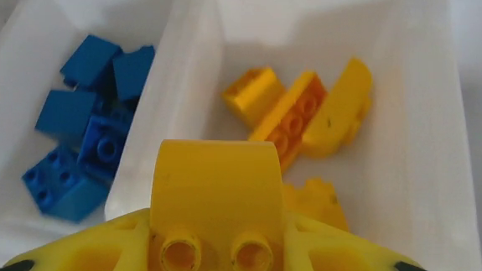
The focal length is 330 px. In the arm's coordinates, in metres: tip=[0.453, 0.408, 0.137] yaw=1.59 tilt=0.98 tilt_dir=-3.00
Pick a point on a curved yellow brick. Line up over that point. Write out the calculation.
Curved yellow brick: at (215, 184)
Where the gripper would land: (215, 229)
Offset right in the picture ≈ 0.004 m
Offset up in the picture ≈ 0.007 m
Picture right, in the arm's axes = (cos(yaw), sin(yaw)) = (cos(1.59), sin(1.59)) = (-0.019, 1.000)
Picture up, in the arm's axes = (-sin(yaw), cos(yaw)) = (-1.000, -0.019)
Move = offset right · picture right + offset up · picture up = 0.004 · (-0.019, 1.000) + 0.007 · (-1.000, -0.019) = (-0.007, 0.004) m
Goal = tip + move = (0.453, 0.408) + (-0.007, 0.004) = (0.446, 0.412) m
Distance to move = √((-0.007)² + 0.004²) = 0.008 m
Lined up before the move (within 0.02 m)? 0.008 < 0.02, so yes
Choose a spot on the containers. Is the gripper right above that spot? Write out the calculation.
Containers: at (184, 23)
Where the gripper would land: (215, 229)
Offset right in the picture ≈ -0.024 m
Offset up in the picture ≈ 0.113 m
Picture right, in the arm's axes = (cos(yaw), sin(yaw)) = (cos(1.59), sin(1.59)) = (-0.019, 1.000)
Picture up, in the arm's axes = (-sin(yaw), cos(yaw)) = (-1.000, -0.019)
Move = offset right · picture right + offset up · picture up = -0.024 · (-0.019, 1.000) + 0.113 · (-1.000, -0.019) = (-0.113, -0.026) m
Goal = tip + move = (0.453, 0.408) + (-0.113, -0.026) = (0.340, 0.382) m
Distance to move = √((-0.113)² + (-0.026)²) = 0.116 m
Lined up (within 0.02 m)? 0.116 ≥ 0.02, so no
